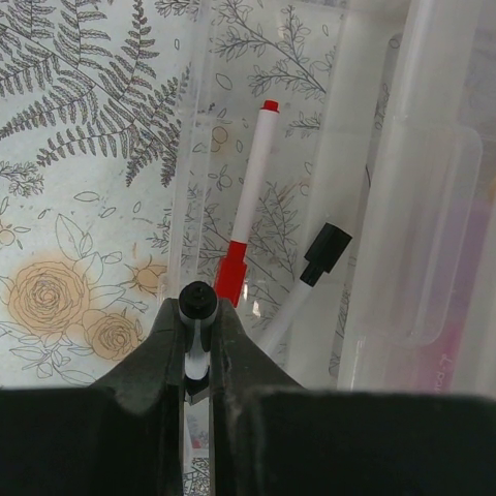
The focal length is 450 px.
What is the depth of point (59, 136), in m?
0.223
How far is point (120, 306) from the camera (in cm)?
24.4
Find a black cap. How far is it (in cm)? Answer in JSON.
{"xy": [332, 242], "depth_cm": 23.4}
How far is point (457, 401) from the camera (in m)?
0.033
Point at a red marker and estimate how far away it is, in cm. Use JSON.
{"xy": [230, 268], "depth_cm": 22.8}
